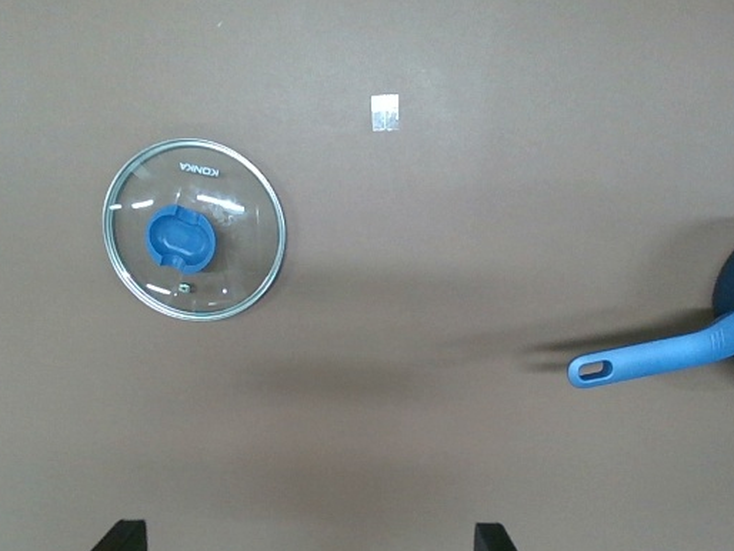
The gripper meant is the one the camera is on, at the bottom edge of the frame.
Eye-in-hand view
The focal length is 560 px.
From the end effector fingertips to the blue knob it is 38.8 cm.
